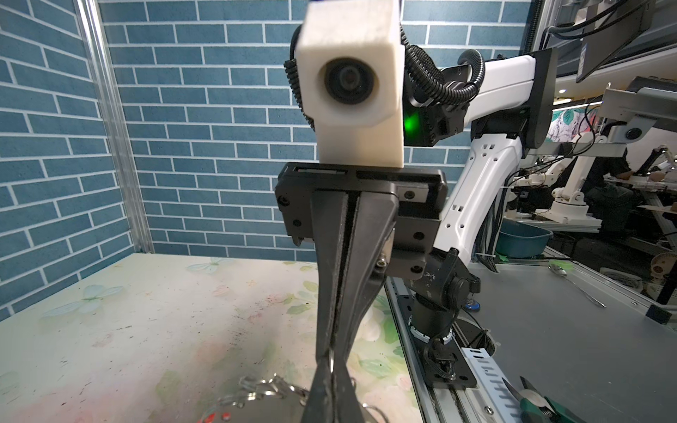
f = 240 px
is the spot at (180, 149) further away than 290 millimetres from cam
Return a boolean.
true

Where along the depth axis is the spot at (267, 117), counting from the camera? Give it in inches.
about 23.9 inches

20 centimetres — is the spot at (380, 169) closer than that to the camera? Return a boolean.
true

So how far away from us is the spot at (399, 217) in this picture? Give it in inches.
about 5.1 inches

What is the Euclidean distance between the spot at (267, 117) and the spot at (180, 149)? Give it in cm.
about 26.2 centimetres

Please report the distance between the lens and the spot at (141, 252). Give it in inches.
about 29.0 inches

